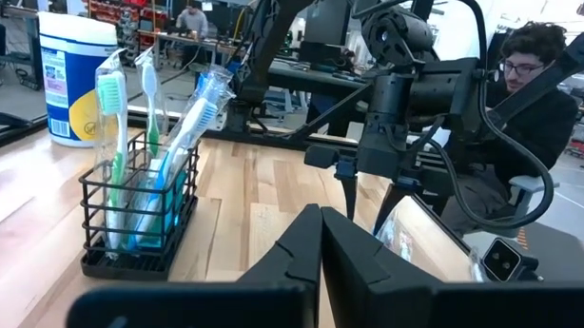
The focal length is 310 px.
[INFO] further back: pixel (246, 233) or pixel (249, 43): pixel (249, 43)
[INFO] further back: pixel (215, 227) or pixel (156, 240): pixel (215, 227)
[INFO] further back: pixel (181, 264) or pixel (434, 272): pixel (434, 272)
